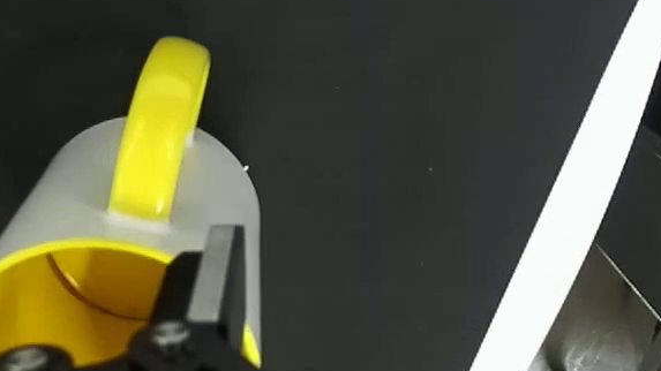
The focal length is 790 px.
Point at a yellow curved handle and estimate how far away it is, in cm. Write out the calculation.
Position in the image: (178, 63)
Edge pixels: (127, 119), (189, 135)
Size in the image = √((189 − 127)² + (135 − 119)²) = 64 px
True size ≈ 1.6 cm
Depth = focal length × true size / size in the image = 790 × 1.6 / 64 = 19.8 cm
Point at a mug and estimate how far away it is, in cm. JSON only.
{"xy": [147, 182], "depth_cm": 19.6}
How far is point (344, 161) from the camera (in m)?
0.289
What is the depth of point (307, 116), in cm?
28.2
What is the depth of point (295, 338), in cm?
31.6
